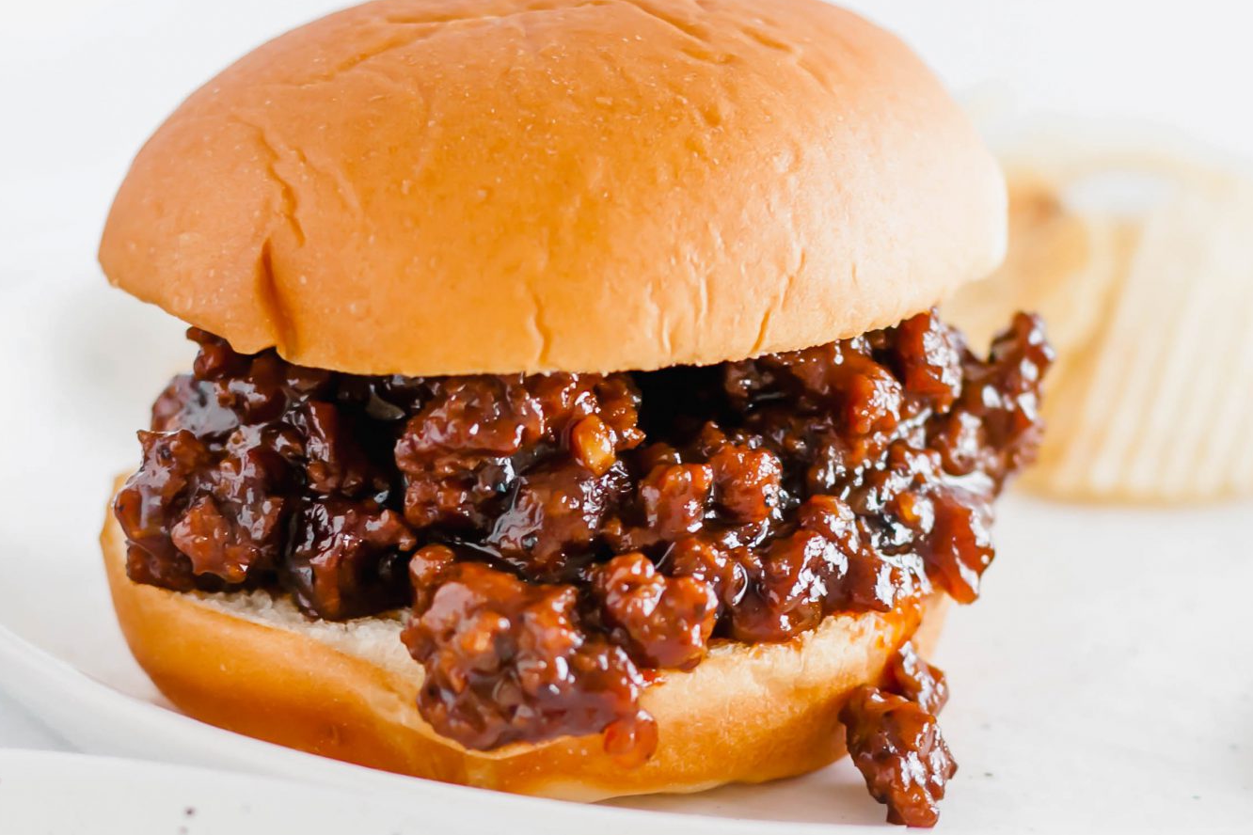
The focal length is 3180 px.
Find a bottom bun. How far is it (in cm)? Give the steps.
Location: (385, 723)
Opposite edges: (132, 651), (927, 643)
Apparent size = √((927 - 132)² + (651 - 643)²) = 795 px
True size ≈ 9.1 cm
Distance = focal length × true size / apparent size = 3180 × 9.1 / 795 = 36.4 cm
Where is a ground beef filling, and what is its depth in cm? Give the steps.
Location: (601, 513)
Opposite edges: (124, 521), (991, 513)
Apparent size = √((991 - 124)² + (521 - 513)²) = 867 px
True size ≈ 9.9 cm
Distance = focal length × true size / apparent size = 3180 × 9.9 / 867 = 36.3 cm
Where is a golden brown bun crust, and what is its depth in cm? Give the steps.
Location: (563, 179)
Opposite edges: (115, 200), (996, 165)
Apparent size = √((996 - 115)² + (200 - 165)²) = 882 px
True size ≈ 9.7 cm
Distance = focal length × true size / apparent size = 3180 × 9.7 / 882 = 35.0 cm
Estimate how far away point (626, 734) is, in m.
0.349
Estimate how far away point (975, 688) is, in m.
0.400
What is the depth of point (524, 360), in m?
0.340
